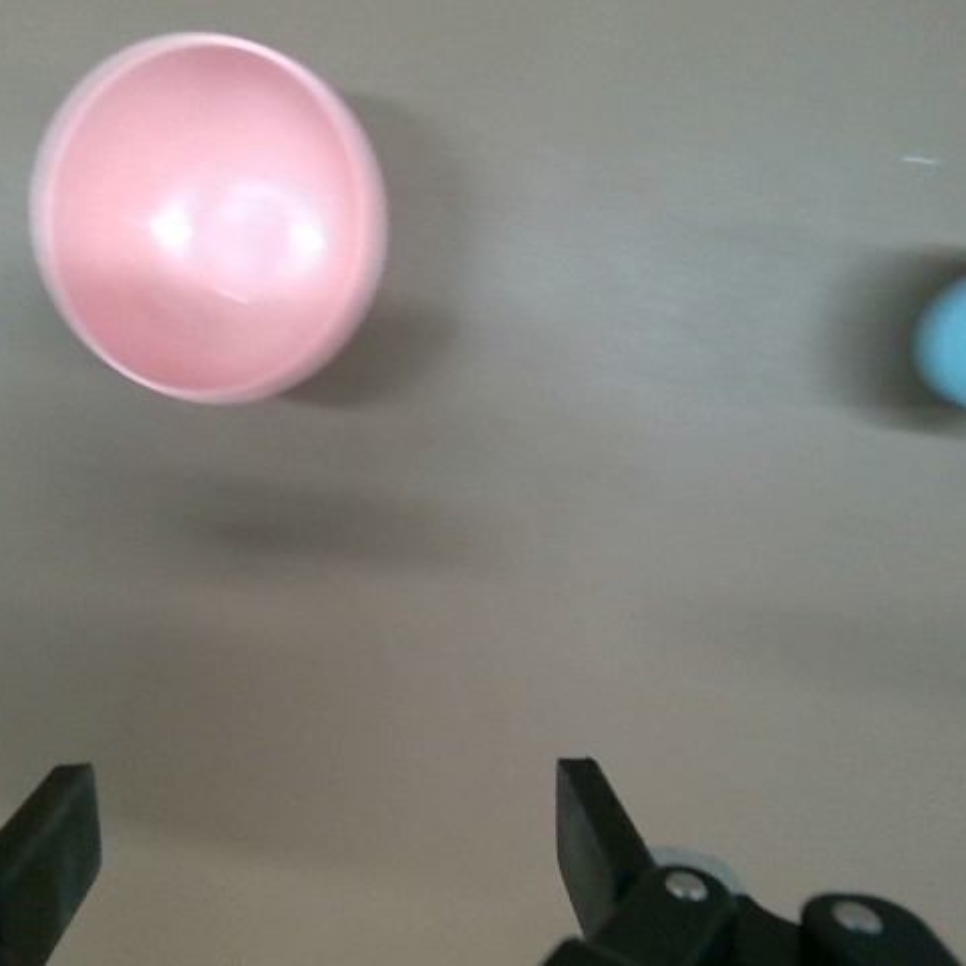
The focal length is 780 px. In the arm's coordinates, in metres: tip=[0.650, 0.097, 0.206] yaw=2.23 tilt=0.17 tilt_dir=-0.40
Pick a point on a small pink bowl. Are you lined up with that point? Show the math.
Small pink bowl: pixel (208, 196)
Spot straight below the gripper: (420, 525)
Error right in the image ≈ -0.092 m
Error up in the image ≈ 0.149 m
Image right, in the arm's axes = (cos(yaw), sin(yaw)) = (cos(2.23), sin(2.23)) = (-0.612, 0.790)
Image up, in the arm's axes = (-sin(yaw), cos(yaw)) = (-0.790, -0.612)
Move = error right * image right + error up * image up = -0.092 * (-0.612, 0.790) + 0.149 * (-0.790, -0.612) = (-0.061, -0.164) m
Goal = tip + move = (0.650, 0.097) + (-0.061, -0.164) = (0.589, -0.067) m
Length of the move = sqrt((-0.061)^2 + (-0.164)^2) = 0.175 m
Lined up (within 0.02 m)? 0.175 >= 0.02, so no
